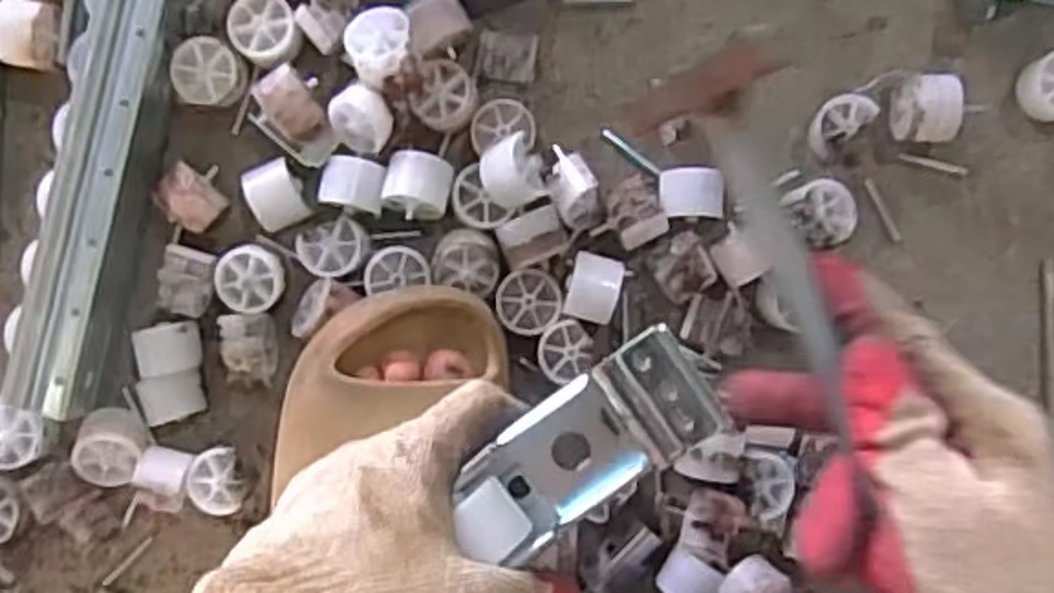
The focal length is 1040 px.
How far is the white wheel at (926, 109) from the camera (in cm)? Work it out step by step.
Endpoints: (888, 110), (965, 110)
Real size: about 4.1 cm
Apparent size = 965 - 888 = 77 px
Depth = focal length * real size / apparent size = 1040 * 4.1 / 77 = 55.4 cm
